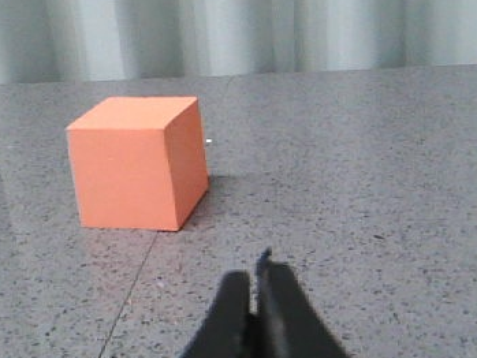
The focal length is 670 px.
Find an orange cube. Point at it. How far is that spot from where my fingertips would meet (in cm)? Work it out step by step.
Where the fingertips would meet: pixel (259, 316), depth ≈ 11.7 cm
Orange cube: pixel (135, 149), depth ≈ 37.5 cm
Forward = object depth - fingertip depth = 37.5 - 11.7 = 25.8 cm
Right of the fingertips ≈ -6.8 cm
Down from the fingertips ≈ -2.3 cm
Straight-line distance = sqrt(forward^2 + right^2 + down^2) = sqrt(25.8^2 + (-6.8)^2 + (-2.3)^2) = 26.8 cm
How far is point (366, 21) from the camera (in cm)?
69.2
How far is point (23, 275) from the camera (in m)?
0.346
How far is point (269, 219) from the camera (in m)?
0.385
